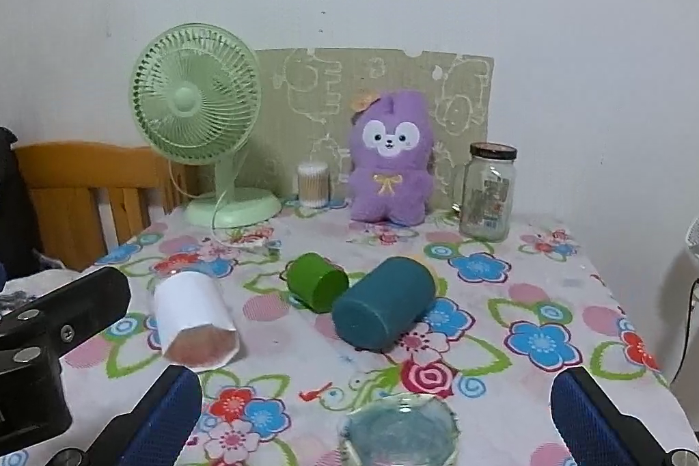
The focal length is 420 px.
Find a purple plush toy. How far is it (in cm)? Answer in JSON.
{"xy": [391, 134], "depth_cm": 66.1}
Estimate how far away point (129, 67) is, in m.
0.73
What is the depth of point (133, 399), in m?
0.30
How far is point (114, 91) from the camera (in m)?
0.75
